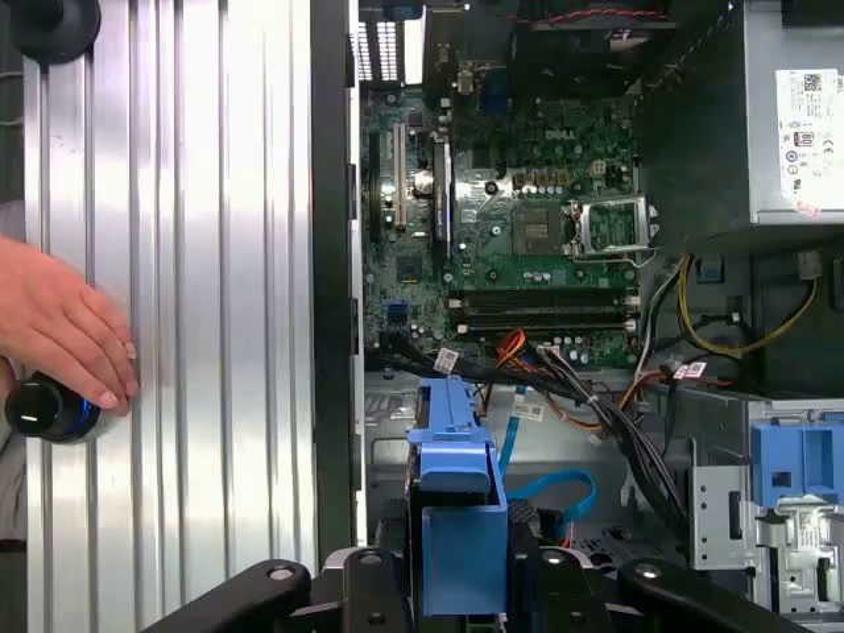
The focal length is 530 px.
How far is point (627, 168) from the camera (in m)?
0.450
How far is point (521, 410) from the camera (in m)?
0.406
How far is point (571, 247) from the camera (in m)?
0.447
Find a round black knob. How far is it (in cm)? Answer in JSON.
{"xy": [48, 405], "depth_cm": 40.6}
